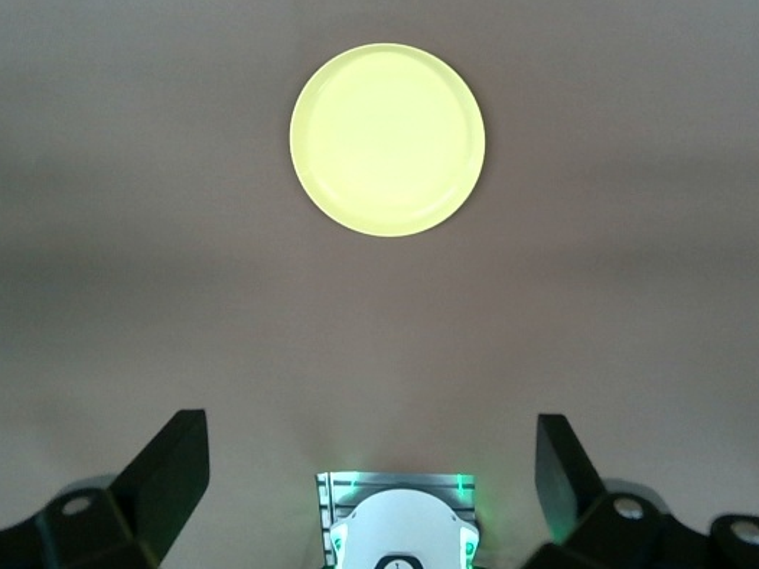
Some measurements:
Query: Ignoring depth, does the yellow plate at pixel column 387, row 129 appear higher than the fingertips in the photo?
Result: Yes.
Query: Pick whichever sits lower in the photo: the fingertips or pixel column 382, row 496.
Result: Pixel column 382, row 496.
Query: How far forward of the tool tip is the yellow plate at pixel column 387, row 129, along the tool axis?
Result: Approx. 392 mm.
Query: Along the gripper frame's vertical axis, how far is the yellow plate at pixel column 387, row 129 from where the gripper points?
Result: Up 107 mm.
